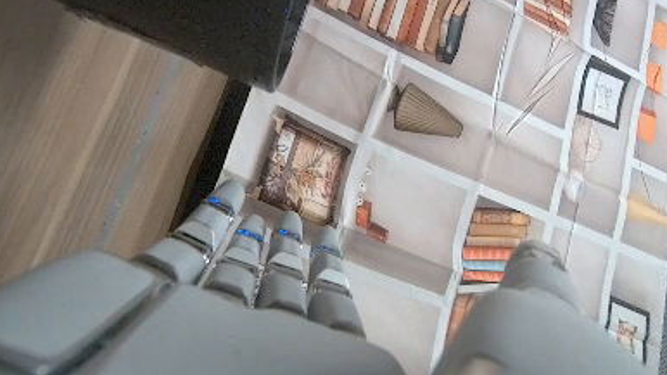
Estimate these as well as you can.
The spot at pixel 631,318 appears at a camera distance of 26.0 inches.
Seen from the camera, the spot at pixel 381,180 lies at a depth of 24.3 inches.
The z-distance from the camera to the spot at pixel 315,218 is 22.1 inches.
The camera is separated from the spot at pixel 106,37 by 9.5 inches.
